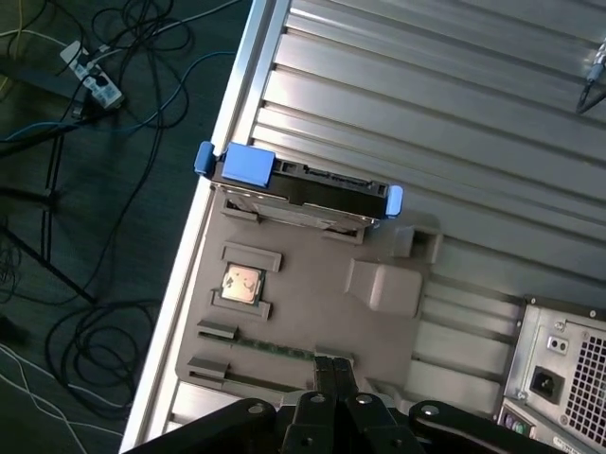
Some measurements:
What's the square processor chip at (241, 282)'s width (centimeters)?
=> 3.7
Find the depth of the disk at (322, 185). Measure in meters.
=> 0.215
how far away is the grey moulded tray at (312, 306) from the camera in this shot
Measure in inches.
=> 14.2
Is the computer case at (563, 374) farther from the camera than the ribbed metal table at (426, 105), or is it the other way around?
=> ribbed metal table
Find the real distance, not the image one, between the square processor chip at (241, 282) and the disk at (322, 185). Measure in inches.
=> 6.6
